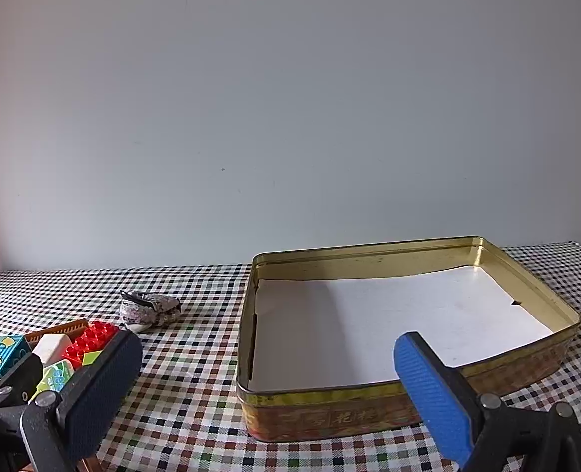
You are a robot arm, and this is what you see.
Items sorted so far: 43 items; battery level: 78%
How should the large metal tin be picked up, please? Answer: Please grip it gently by one of its side walls and keep it level while lifting.
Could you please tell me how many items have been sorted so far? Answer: So far, 43 items have been sorted.
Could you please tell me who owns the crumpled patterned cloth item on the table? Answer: Sorry, the photo can't show that.
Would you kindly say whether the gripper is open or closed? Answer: The gripper is open, with its two fingers spread well apart.
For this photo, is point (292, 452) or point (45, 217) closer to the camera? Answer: Point (292, 452)
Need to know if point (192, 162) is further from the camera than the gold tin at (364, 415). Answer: Yes
